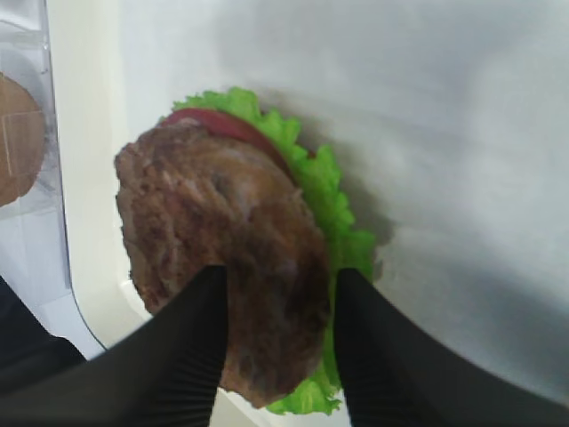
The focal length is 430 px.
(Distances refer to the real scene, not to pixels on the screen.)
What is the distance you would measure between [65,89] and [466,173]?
0.627 feet

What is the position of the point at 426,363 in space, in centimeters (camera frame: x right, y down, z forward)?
(2.3, 2.7, 7.2)

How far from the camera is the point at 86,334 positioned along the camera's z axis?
0.346m

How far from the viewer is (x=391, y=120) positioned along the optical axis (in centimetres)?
12.5

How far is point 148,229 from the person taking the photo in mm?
149

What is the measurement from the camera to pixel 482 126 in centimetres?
11.0

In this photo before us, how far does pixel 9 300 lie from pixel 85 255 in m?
0.283

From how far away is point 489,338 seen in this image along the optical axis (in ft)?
0.405

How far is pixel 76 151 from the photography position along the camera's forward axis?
23.0 centimetres

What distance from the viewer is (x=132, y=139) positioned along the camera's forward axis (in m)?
0.221

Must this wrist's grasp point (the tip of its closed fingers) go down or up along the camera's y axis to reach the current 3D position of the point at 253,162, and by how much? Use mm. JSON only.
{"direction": "up", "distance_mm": 35}

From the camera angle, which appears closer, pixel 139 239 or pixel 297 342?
pixel 297 342

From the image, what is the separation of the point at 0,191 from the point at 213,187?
0.721 feet

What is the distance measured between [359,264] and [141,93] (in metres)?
0.138

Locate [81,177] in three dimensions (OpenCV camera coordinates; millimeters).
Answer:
(-112, -12, 238)

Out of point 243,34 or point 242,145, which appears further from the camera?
point 243,34

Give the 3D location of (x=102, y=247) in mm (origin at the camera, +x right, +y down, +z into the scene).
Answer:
(-110, 28, 262)

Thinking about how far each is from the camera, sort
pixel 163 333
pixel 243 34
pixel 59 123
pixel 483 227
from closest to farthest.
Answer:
pixel 163 333, pixel 483 227, pixel 243 34, pixel 59 123

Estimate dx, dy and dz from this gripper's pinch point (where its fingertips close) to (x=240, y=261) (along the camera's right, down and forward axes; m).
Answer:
(-0.013, -0.008, 0.001)

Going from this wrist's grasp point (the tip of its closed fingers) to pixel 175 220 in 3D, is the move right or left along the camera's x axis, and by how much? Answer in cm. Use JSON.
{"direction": "left", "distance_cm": 3.5}

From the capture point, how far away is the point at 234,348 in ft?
0.443

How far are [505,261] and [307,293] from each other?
5.3 cm

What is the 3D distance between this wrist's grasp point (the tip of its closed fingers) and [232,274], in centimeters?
1.7

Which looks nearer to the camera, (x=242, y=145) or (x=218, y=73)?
(x=242, y=145)

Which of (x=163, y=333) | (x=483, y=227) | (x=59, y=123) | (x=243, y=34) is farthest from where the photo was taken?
(x=59, y=123)

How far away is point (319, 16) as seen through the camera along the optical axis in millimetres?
132

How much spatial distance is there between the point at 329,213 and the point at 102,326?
0.197 metres
